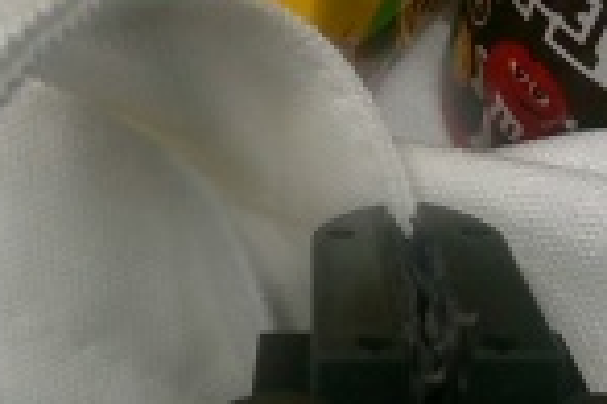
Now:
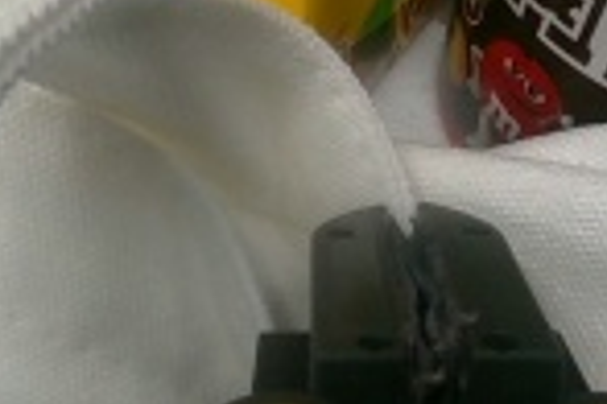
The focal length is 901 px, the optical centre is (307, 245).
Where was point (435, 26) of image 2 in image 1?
[439, 25]
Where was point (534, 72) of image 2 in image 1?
[539, 74]
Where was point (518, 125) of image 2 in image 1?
[522, 127]
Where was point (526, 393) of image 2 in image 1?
on the gripper
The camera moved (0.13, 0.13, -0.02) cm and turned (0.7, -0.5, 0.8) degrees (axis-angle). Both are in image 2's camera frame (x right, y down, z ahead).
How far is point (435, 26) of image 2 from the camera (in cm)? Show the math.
In image 1: (439, 25)
Lens distortion: small
With the camera's turn undone = (439, 25) rotated by (-0.7, 0.5, -0.8) degrees = (444, 34)
Disparity in x = 444 - 435 = 9 px, too small to triangulate
Depth by eye ≈ 15.8 cm
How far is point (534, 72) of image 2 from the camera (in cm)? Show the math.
In image 1: (539, 74)
Lens distortion: small
With the camera's turn undone = (539, 74) rotated by (-0.7, 0.5, -0.8) degrees = (545, 82)
Disparity in x = 545 - 534 = 11 px
Pixels from centre = 545 - 307 = 238 px
Depth = (focal length × move right - pixels from centre × move ahead) / disparity = (901 × 0.13 - 238 × (-0.02)) / 11 = (117.13 - (-4.76)) / 11 = 121.89 / 11 = 11.1 cm
